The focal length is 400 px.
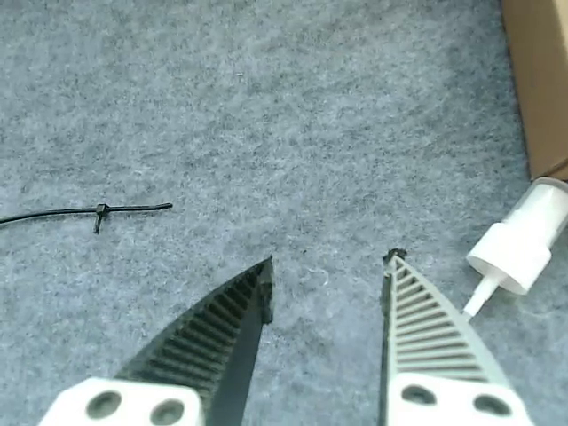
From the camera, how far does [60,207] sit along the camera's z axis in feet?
0.633

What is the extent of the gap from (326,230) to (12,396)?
15.8 centimetres

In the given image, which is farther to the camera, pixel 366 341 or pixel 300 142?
pixel 300 142

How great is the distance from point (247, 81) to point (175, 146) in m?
0.046

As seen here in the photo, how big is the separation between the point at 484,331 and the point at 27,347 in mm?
195

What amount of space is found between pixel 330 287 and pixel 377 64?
10.1 cm

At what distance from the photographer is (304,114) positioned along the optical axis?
182 millimetres

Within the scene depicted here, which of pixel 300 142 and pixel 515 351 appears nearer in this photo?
pixel 515 351

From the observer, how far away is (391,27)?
0.183 metres

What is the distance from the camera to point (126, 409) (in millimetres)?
72

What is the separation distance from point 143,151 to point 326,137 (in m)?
0.087

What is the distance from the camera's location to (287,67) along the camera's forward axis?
18.7 centimetres

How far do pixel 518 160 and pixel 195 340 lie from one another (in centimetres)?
14.4

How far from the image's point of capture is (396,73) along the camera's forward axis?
7.02 inches

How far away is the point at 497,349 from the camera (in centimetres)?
15.1

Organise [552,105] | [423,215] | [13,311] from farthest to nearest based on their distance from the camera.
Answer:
1. [13,311]
2. [423,215]
3. [552,105]

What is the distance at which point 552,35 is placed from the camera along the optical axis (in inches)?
5.36

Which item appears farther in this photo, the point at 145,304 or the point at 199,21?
the point at 199,21

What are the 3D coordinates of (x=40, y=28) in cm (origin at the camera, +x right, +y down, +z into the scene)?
(-13.2, -10.0, 21.7)

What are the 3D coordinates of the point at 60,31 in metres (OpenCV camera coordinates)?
(-0.119, -0.097, 0.214)

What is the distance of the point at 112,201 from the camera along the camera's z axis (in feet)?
0.621

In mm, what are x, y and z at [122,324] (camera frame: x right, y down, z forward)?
(-71, 49, 176)

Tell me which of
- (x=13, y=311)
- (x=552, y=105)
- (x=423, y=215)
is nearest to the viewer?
(x=552, y=105)
